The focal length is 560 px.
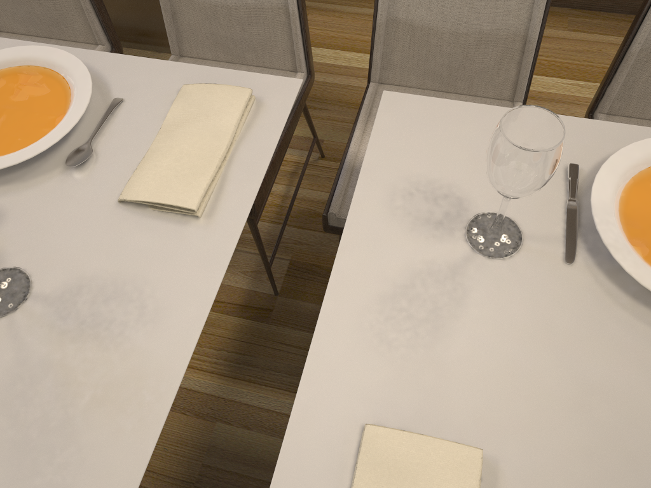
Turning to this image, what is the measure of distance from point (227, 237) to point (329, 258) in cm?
87

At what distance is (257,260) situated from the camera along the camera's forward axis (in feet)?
5.64

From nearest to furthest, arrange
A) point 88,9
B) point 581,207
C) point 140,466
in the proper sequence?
point 140,466
point 581,207
point 88,9

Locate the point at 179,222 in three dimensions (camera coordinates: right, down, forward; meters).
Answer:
(-0.23, 0.00, 0.88)

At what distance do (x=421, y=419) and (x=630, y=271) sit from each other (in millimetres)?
346

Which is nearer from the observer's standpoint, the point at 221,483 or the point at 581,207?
the point at 581,207

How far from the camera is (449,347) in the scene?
2.44 feet

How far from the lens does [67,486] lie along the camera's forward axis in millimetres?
671

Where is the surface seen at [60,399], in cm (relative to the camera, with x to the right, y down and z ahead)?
(-34, 23, 73)

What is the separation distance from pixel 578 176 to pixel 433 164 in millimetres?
224

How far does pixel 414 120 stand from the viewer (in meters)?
0.98

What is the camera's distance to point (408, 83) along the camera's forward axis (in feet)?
4.75

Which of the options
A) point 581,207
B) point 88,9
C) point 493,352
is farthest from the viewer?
point 88,9

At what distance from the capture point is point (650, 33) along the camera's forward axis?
1.20m

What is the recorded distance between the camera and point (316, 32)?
2.32 meters

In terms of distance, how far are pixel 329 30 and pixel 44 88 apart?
149 centimetres

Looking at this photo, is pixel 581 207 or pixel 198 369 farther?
pixel 198 369

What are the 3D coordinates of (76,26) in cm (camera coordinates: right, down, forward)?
(-70, -55, 159)

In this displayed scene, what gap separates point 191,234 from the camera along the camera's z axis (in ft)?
2.84

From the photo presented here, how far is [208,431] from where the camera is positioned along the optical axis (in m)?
1.44

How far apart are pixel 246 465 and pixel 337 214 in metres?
0.68

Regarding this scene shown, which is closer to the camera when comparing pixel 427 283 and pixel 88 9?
pixel 427 283

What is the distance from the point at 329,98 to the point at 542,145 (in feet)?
4.78
